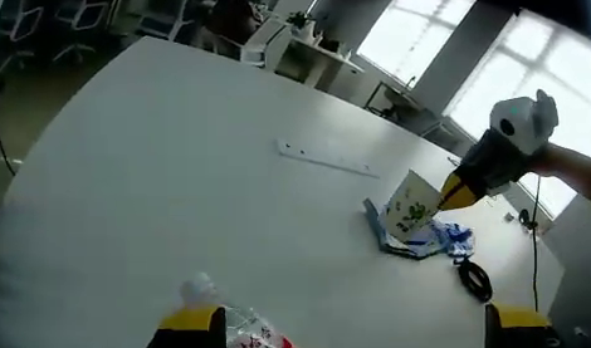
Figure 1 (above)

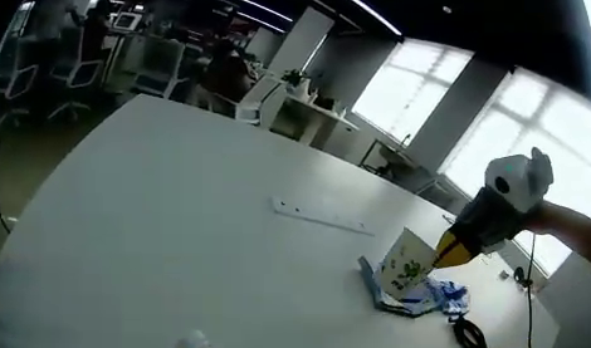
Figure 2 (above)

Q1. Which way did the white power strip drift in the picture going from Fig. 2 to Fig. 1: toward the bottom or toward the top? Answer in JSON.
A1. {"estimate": "toward the top"}

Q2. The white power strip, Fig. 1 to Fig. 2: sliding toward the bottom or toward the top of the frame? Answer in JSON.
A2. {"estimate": "toward the bottom"}

